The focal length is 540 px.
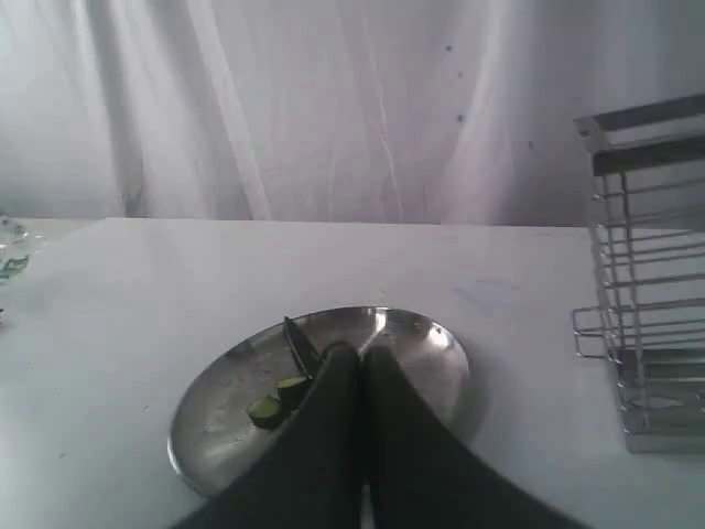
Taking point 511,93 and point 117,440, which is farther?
point 511,93

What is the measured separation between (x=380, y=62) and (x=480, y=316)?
16.52 inches

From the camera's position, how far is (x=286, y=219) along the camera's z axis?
41.30 inches

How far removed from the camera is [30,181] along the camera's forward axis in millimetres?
1476

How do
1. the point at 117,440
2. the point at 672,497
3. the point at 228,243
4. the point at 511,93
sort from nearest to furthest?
1. the point at 672,497
2. the point at 117,440
3. the point at 511,93
4. the point at 228,243

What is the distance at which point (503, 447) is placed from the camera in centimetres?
40.4

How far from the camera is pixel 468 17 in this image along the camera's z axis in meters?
0.71

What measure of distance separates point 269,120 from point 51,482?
66.1 centimetres

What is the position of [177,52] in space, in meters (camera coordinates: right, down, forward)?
(-0.318, -0.340, 1.008)

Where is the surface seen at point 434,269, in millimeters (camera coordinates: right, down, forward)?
(112, 43, 720)

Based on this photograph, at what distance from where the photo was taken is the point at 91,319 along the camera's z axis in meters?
0.77

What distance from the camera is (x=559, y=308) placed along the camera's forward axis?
1.879 ft

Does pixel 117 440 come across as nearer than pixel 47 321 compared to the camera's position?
Yes

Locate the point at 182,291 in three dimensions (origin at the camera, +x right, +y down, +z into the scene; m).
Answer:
(-0.250, 0.081, 0.810)

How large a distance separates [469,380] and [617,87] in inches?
16.10

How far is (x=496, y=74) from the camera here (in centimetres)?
72.2

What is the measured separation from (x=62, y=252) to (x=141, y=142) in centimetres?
28.0

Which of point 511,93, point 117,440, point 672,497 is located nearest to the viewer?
point 672,497

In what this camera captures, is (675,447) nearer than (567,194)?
Yes

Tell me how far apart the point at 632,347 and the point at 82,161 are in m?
1.26

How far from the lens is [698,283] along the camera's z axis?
0.56 meters

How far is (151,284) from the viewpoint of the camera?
0.86 metres

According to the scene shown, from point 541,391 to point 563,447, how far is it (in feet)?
0.22
